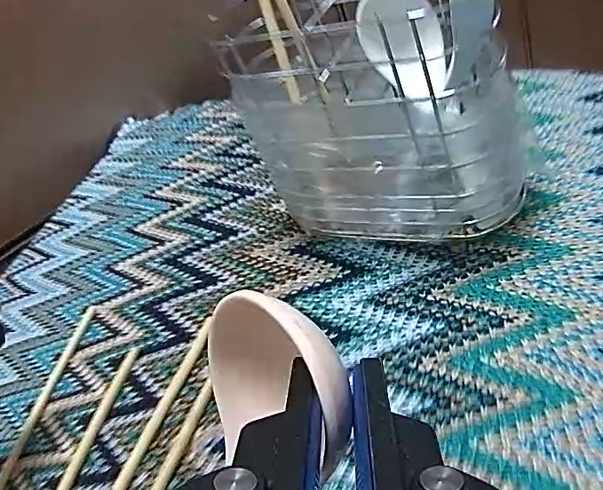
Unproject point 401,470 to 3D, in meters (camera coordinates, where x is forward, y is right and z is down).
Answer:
(0.081, 0.015, 0.036)

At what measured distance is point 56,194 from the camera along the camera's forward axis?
1.831 ft

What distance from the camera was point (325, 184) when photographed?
0.284 m

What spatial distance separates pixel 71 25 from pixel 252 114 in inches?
12.88

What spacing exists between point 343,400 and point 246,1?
53.2 cm

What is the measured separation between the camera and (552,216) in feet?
0.885

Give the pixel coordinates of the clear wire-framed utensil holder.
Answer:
(395, 136)

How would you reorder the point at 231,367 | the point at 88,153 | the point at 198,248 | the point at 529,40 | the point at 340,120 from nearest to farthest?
1. the point at 231,367
2. the point at 340,120
3. the point at 198,248
4. the point at 88,153
5. the point at 529,40

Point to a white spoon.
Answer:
(400,29)

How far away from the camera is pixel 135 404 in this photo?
0.276m

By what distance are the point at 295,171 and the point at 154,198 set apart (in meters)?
0.179

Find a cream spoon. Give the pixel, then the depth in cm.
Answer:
(262,349), 12.4 cm

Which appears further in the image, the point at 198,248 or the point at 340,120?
the point at 198,248

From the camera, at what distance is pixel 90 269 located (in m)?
0.388

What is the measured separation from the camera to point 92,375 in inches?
11.97

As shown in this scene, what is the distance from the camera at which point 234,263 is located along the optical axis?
33.4 centimetres

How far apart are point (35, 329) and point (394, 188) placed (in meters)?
0.271

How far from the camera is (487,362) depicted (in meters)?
0.225

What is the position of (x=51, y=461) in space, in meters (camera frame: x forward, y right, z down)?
(0.264, -0.139, 0.119)

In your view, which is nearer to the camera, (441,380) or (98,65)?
(441,380)
